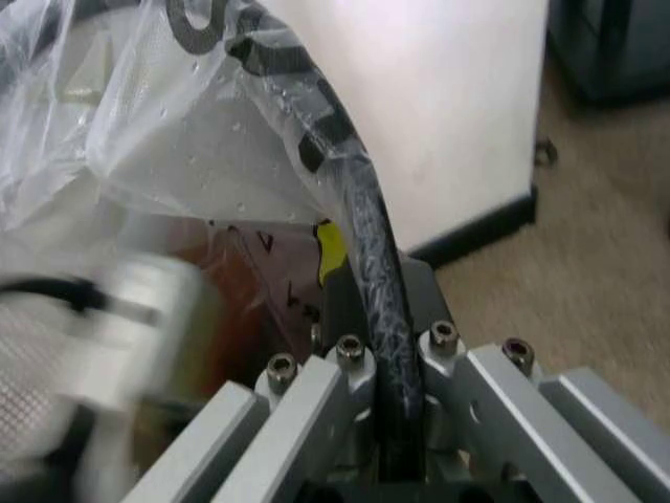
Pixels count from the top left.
<question>Does pixel <436, 57> lie beyond 30 centimetres of the camera?
[A] Yes [B] No</question>
<answer>A</answer>
<question>In this image, is pixel <478, 252> over 90 centimetres away from the camera?
[A] No [B] Yes</question>
<answer>A</answer>
<question>Which is at less depth: pixel <644, 297> or pixel <466, 412>?
[A] pixel <644, 297> [B] pixel <466, 412></question>
<answer>B</answer>
<question>Pixel <466, 412> is how far from pixel <623, 211>?
[A] 135.1 centimetres [B] 29.9 centimetres [C] 63.5 centimetres [D] 14.1 centimetres</question>
<answer>C</answer>
<question>Which one's further back, pixel <623, 211> or pixel <402, 24>?
[A] pixel <623, 211> [B] pixel <402, 24></question>
<answer>A</answer>
